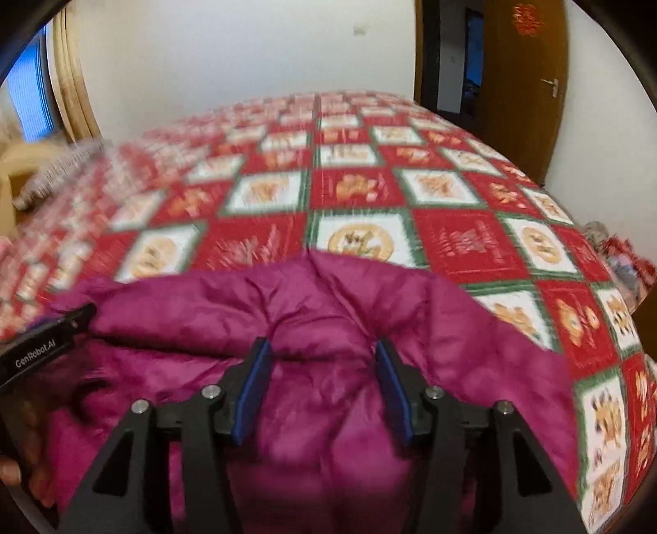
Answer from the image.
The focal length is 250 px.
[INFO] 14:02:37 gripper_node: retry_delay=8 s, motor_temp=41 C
How far does the camera sit from point column 254, row 360? Give it in inches.
Point column 254, row 360 is at a depth of 3.8 in.

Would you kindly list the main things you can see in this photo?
I can see a puffy magenta garment, a bed with a patterned cover, a door, a window, a curtain and black gripper jaws.

Please tell me the depth of point column 410, row 463 as seen from the camera. Give it in inches.
The estimated depth of point column 410, row 463 from the camera is 3.1 in.

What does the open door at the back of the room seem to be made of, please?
Wood

In this image, which is closer: the jacket at column 328, row 311 or the bed at column 472, row 242?
Between the jacket at column 328, row 311 and the bed at column 472, row 242, the one more in the foreground is the jacket.

Measured from the camera, is point column 334, row 403 farther than point column 333, row 292? Answer yes or no.
no

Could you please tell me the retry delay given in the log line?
8 s

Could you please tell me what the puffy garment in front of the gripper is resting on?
The bed

